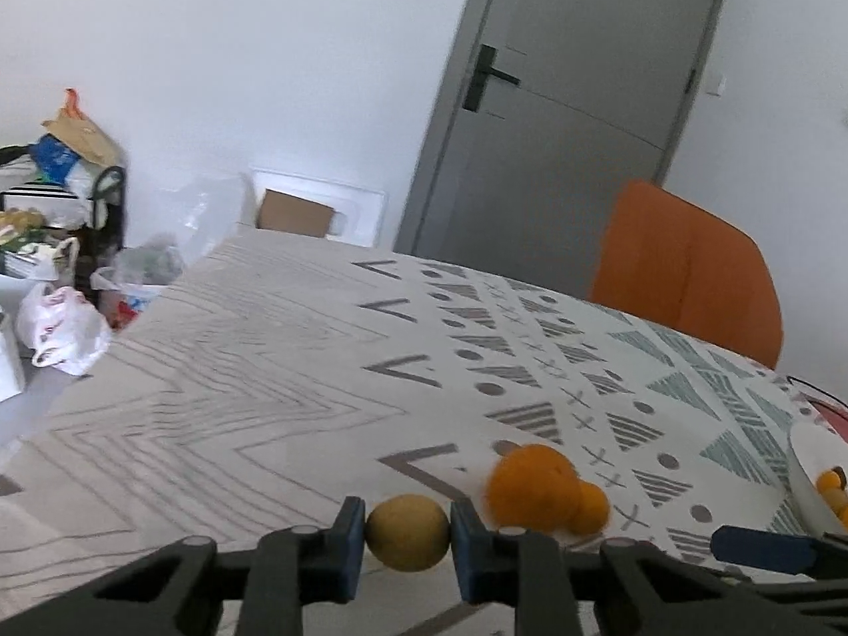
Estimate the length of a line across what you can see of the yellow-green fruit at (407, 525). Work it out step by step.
Actual size ≈ 2.2 cm
Edges: (407, 494), (407, 571)
Size in pixels = 571 − 494 = 77 px
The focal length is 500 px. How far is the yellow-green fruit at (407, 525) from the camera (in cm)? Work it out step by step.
Depth = focal length × actual size ÷ size in pixels = 500 × 2.2 ÷ 77 = 14.3 cm
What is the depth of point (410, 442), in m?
0.244
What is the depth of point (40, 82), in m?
1.140
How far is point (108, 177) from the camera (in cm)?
129.8
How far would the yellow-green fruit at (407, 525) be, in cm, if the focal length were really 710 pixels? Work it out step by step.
Depth = focal length × actual size ÷ size in pixels = 710 × 2.2 ÷ 77 = 20.3 cm
